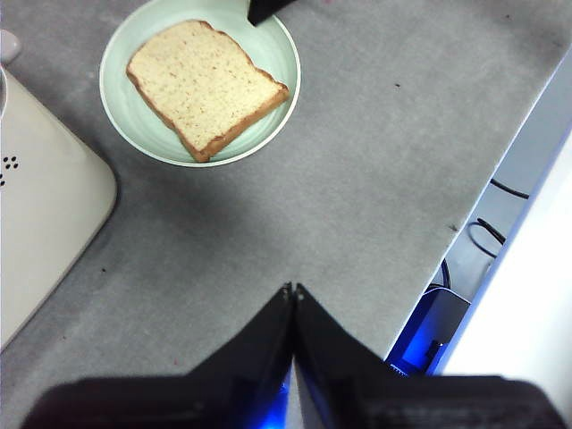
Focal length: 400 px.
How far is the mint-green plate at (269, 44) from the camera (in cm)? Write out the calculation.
True span ≈ 19.2 cm
Edges: (100, 83), (299, 83)
Apparent span = 299 - 100 = 199 px
Distance = focal length · true span / apparent span = 400 · 19.2 / 199 = 38.6 cm
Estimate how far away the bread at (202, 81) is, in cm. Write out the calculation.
True span ≈ 10.7 cm
Edges: (161, 117), (241, 48)
Apparent span = √((241 - 161)² + (117 - 48)²) = 106 px
Distance = focal length · true span / apparent span = 400 · 10.7 / 106 = 40.4 cm
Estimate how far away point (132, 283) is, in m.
0.38
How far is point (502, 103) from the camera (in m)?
0.42
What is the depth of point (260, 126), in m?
0.41
